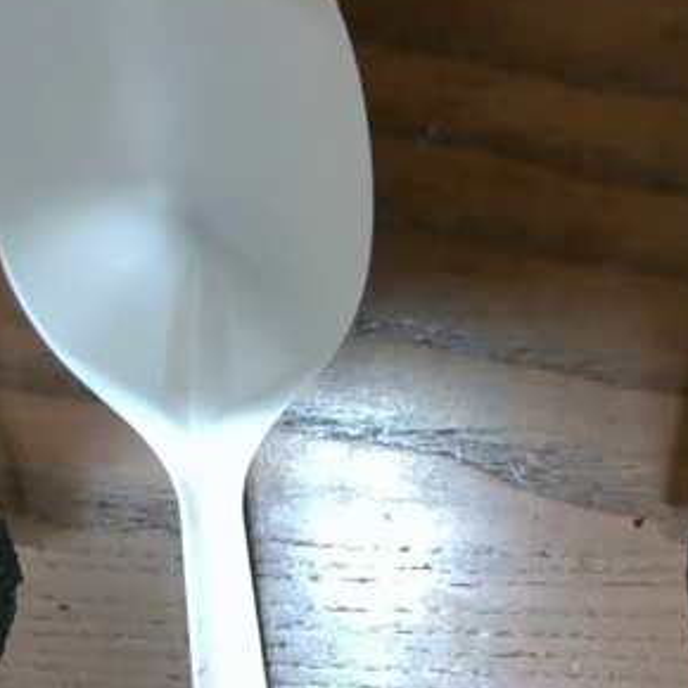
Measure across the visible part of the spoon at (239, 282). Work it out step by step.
True size ~ 3.6 cm
Opposite edges: (10, 282), (364, 282)
Size in pixels = 364 - 10 = 354 px
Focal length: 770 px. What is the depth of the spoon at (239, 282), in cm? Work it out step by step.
Depth = focal length * true size / size in pixels = 770 * 3.6 / 354 = 7.8 cm
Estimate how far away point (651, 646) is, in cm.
11.2
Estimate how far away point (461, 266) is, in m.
0.089
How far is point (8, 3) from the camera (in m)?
0.068
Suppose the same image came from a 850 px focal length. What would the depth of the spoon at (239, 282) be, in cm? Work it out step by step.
Depth = focal length * true size / size in pixels = 850 * 3.6 / 354 = 8.6 cm
